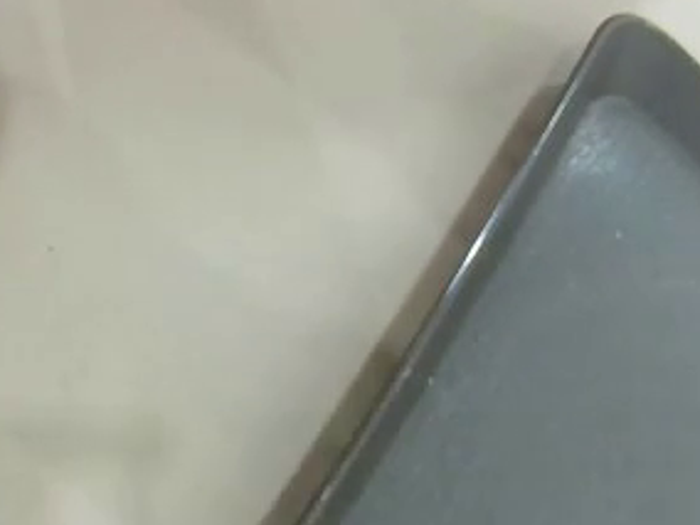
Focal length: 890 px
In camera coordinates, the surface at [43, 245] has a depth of 24.7cm.
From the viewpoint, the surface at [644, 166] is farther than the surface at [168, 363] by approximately 8.2cm.
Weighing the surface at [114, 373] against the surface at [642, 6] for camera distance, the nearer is the surface at [114, 373].
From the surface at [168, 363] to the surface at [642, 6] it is 25.3cm.
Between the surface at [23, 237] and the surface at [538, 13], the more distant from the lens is the surface at [538, 13].
